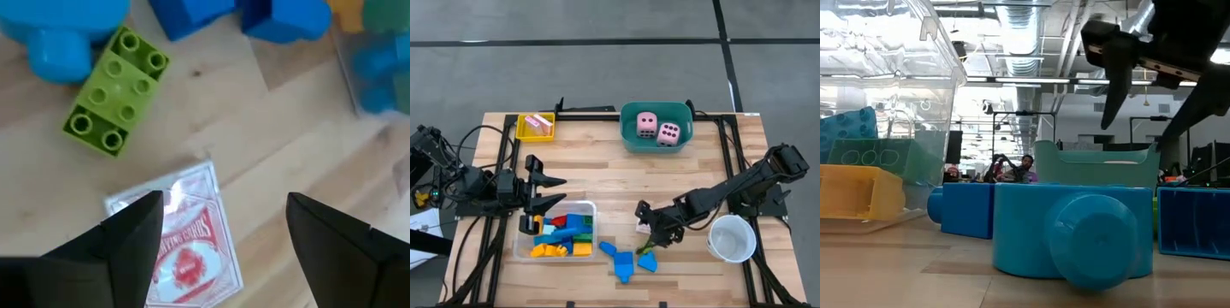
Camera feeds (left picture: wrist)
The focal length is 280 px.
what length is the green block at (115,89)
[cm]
approx. 6.1 cm
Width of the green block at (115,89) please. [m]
approx. 0.031 m
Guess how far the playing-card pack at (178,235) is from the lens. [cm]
approx. 17.7 cm
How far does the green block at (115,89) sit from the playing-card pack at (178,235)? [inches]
approx. 3.8 in
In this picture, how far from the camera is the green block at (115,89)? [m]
approx. 0.141 m
